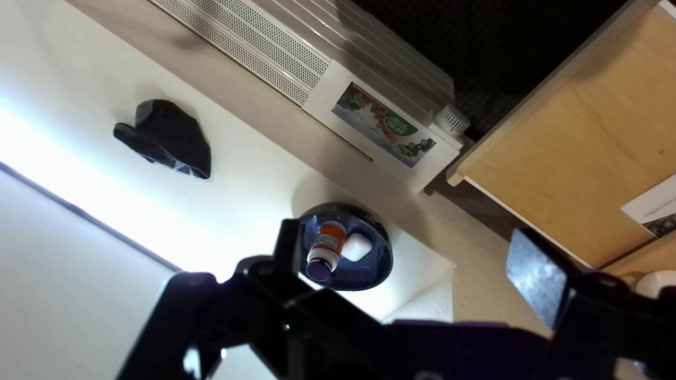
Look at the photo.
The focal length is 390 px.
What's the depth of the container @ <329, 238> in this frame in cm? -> 65.1 centimetres.
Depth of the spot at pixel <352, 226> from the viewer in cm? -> 68.0 centimetres.
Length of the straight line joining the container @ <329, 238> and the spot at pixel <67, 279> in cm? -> 57.5 centimetres.
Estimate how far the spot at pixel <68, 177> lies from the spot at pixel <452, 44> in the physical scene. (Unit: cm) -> 91.5 centimetres.
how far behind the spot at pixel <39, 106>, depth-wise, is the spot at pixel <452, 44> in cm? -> 23.8 centimetres.
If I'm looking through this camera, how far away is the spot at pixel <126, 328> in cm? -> 80.4 centimetres.
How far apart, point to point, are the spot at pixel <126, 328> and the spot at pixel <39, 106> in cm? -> 46.1 centimetres.
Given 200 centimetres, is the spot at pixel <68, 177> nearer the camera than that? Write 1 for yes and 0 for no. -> 1
